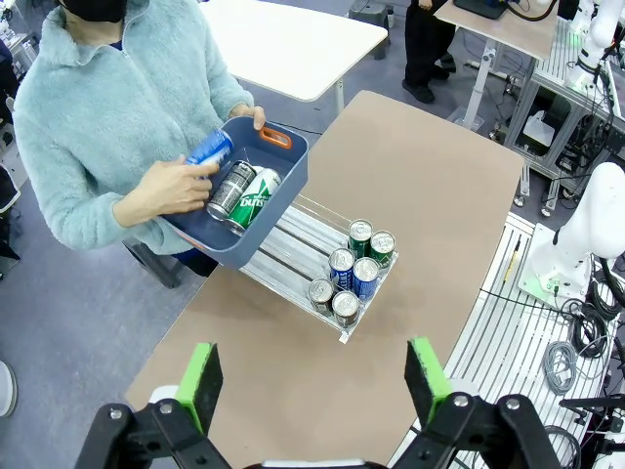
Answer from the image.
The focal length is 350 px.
How much farther than the point at (566, 406) is the point at (20, 245) from the camera?
[1] 140.6 cm
[2] 283.2 cm
[3] 1149.6 cm
[4] 570.6 cm
1
What distance separates the point at (382, 139) from the camera?
[1] 26.2 cm
[2] 201.6 cm
[3] 102.1 cm
[4] 51.7 cm
3
between the point at (78, 146) and the point at (477, 438) which is further from camera
[1] the point at (78, 146)
[2] the point at (477, 438)
1
what depth is the point at (170, 16) at
[1] 22.6 cm
[2] 14.3 cm
[3] 35.5 cm
[4] 56.0 cm
4
Let me know the depth of the point at (32, 277).
[1] 192.5 cm
[2] 305.4 cm
1
